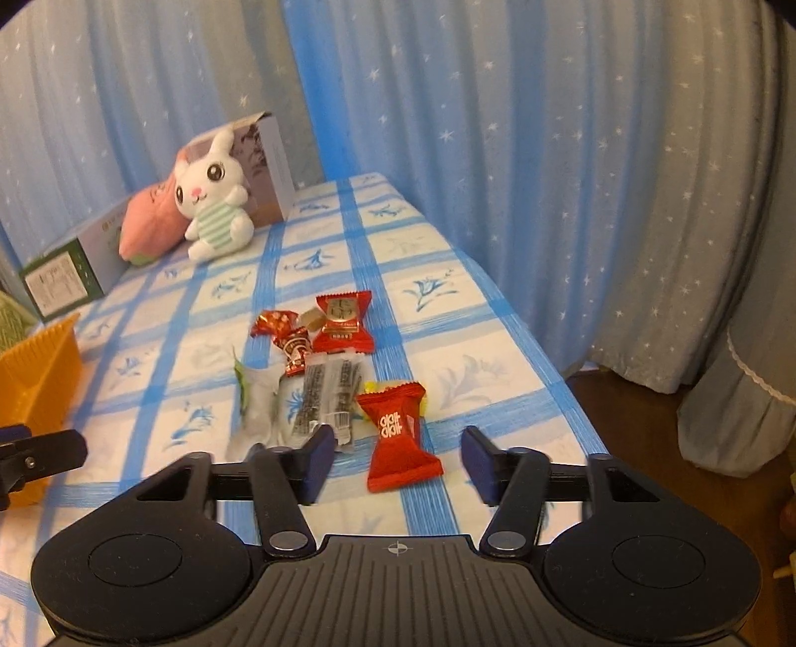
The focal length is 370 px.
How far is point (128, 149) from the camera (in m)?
0.686
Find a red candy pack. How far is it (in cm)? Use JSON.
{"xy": [399, 464], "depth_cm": 21.3}
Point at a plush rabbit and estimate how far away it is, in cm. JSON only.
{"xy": [211, 194], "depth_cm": 46.2}
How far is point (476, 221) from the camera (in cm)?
78.2
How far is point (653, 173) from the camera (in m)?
0.695
